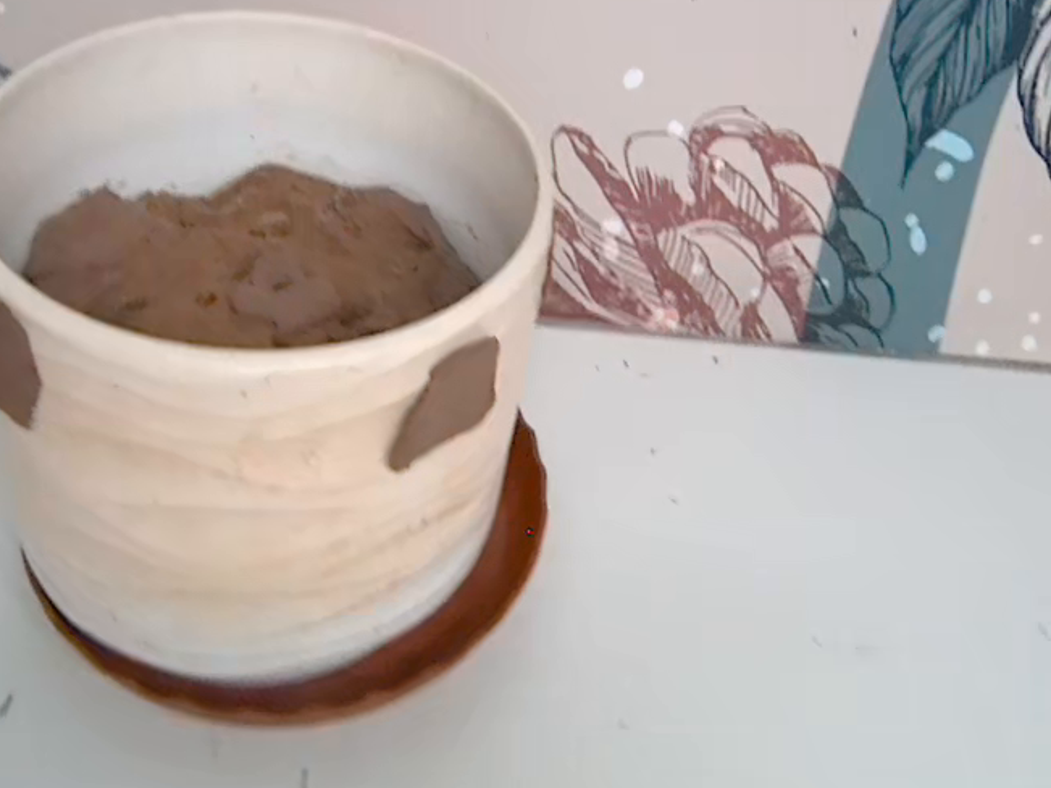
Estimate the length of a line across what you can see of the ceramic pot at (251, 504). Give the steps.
True span ≈ 24.2 cm
Opposite edges: (204, 679), (264, 13)
Apparent span = √((264 - 204)² + (679 - 13)²) = 669 px
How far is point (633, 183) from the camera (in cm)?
61.1
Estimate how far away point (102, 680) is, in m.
0.41
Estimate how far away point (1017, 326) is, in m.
0.67
